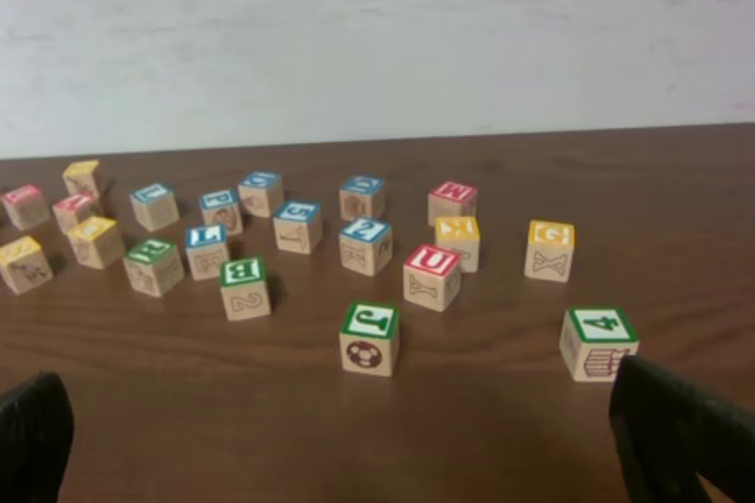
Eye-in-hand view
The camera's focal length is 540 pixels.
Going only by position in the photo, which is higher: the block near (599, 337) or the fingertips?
In the photo, the block near (599, 337) appears higher than the fingertips.
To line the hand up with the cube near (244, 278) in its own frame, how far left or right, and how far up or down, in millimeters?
The sideways and vertical offset from the gripper's axis to the cube near (244, 278) is 59 mm to the left and 115 mm down.
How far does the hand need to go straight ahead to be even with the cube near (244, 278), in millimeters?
Still 242 mm.
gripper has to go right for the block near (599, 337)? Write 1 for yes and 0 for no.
1
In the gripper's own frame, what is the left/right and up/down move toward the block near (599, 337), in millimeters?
It's 148 mm to the right and 108 mm down.
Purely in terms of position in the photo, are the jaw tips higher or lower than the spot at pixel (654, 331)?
The jaw tips are lower in the photo.
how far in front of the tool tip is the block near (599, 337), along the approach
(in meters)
0.168 m forward.
